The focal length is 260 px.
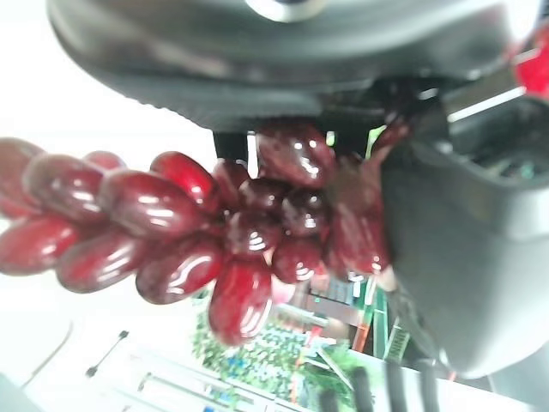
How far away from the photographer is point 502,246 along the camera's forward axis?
49mm

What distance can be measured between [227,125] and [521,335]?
9.5 centimetres

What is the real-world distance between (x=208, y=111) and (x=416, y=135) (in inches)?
1.92

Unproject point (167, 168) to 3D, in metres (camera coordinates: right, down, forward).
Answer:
(-0.037, -0.014, 0.081)

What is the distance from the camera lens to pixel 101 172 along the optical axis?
8.1 cm

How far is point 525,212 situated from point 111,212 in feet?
0.31

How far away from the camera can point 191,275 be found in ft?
0.24

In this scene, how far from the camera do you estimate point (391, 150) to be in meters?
0.06

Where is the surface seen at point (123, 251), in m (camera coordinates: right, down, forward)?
(-0.046, 0.010, 0.073)

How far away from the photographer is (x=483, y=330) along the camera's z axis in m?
0.06

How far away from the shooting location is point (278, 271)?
0.08 m

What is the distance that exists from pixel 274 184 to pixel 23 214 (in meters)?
0.07

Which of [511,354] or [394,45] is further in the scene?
[511,354]

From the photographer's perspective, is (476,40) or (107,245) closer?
(476,40)

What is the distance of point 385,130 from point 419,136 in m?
0.01

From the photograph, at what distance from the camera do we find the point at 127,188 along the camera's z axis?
72 mm

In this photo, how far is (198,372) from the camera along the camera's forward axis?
3.439ft

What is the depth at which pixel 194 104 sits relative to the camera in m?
0.06

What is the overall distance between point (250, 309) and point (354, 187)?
0.152 feet

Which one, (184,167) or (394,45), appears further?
(184,167)

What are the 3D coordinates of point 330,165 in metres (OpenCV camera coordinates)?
(0.013, -0.015, 0.080)
